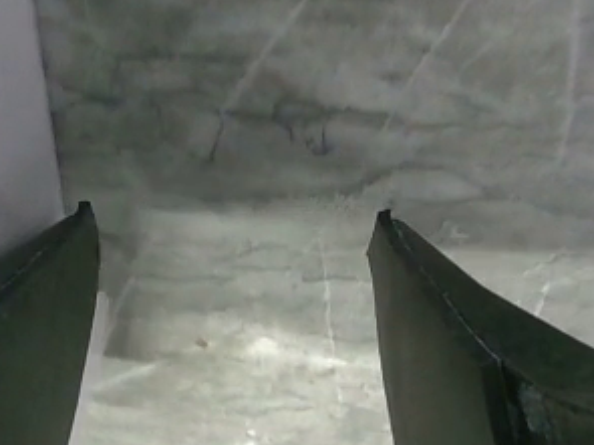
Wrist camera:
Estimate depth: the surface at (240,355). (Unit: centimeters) 19.1 centimeters
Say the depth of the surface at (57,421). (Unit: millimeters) 125 millimeters
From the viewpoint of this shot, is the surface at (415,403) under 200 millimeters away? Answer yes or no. yes
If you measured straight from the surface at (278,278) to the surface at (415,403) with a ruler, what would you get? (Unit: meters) 0.062 meters
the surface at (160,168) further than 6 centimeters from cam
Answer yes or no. yes
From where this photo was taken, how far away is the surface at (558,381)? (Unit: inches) 3.0 inches
